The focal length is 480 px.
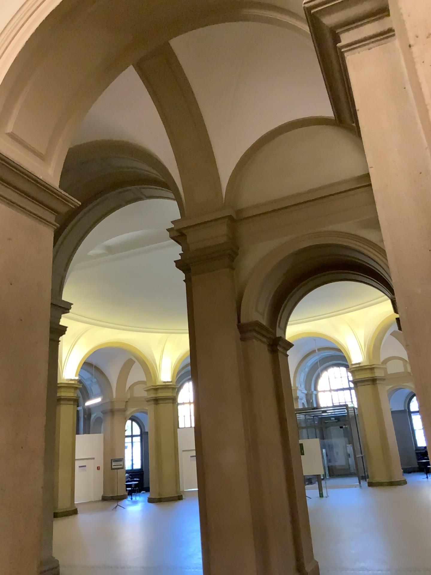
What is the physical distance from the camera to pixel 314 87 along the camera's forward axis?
7.87ft

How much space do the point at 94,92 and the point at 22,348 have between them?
161 cm

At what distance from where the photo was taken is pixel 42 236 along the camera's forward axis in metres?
2.63

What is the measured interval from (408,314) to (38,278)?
1906mm

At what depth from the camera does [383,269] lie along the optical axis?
1438 millimetres

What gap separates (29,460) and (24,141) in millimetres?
1660

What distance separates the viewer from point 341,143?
2027 millimetres

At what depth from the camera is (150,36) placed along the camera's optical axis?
2.79 m

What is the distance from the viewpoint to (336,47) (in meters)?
1.75

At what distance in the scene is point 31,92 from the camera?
261cm

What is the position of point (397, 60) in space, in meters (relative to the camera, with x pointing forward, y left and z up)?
(1.55, -0.59, 0.72)

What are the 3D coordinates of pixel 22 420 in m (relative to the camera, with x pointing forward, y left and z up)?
(2.25, 0.90, -0.65)

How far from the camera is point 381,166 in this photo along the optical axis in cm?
152

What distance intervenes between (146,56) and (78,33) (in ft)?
1.37

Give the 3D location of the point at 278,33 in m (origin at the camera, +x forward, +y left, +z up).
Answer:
(2.48, -0.33, 1.29)

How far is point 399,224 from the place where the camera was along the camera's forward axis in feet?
4.71

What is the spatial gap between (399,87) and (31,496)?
7.50 feet
